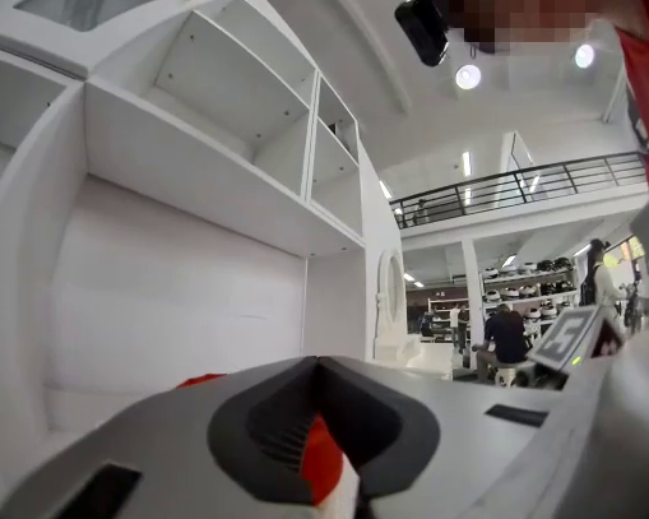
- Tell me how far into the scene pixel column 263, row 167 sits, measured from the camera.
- 49.7 centimetres
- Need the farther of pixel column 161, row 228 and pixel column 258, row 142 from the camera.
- pixel column 258, row 142
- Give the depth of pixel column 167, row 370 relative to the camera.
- 27.7 centimetres
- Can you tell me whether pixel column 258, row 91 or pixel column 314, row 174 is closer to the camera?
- pixel column 258, row 91
